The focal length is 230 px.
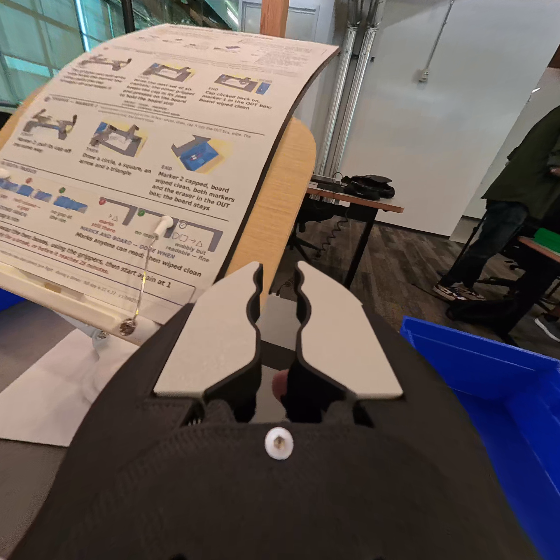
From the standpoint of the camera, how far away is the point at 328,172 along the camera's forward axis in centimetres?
401.3

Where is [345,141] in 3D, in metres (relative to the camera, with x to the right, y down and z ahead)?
(1.021, -2.167, 3.664)

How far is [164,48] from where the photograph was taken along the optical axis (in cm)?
29.8

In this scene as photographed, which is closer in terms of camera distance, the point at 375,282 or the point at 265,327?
the point at 265,327

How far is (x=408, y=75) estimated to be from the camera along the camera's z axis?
3.261 m

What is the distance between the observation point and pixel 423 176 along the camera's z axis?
12.323 feet

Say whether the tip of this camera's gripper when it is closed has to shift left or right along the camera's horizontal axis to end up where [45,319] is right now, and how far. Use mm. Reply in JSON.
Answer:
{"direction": "left", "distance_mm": 371}

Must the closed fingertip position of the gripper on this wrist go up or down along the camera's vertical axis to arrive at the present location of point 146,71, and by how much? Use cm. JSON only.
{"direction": "up", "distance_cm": 22.8}

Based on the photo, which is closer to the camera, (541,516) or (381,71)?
(541,516)

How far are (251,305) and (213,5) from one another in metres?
4.869

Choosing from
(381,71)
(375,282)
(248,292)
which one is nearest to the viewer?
(248,292)

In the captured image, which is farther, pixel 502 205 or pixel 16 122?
pixel 502 205

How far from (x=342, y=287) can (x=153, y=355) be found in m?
0.078

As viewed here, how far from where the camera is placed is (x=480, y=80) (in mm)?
3119

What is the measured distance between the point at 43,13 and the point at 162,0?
2.110m

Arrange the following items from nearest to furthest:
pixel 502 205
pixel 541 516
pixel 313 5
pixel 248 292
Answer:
pixel 248 292, pixel 541 516, pixel 502 205, pixel 313 5

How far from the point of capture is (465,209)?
386.7cm

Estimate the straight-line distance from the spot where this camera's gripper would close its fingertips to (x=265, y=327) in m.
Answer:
0.308

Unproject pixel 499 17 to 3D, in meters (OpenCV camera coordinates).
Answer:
(2.642, -3.162, 2.832)

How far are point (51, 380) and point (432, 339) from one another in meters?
0.520

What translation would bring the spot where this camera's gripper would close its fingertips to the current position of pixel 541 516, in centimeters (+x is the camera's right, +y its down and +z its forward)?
(28.2, 26.3, 10.8)

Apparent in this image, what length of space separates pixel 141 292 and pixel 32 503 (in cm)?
21.5

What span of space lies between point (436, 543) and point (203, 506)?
39mm

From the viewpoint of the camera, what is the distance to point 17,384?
0.281 metres

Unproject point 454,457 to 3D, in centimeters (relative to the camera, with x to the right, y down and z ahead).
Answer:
(3.8, 3.9, 5.2)

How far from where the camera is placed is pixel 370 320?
88 mm

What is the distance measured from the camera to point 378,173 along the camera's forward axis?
3.880 metres
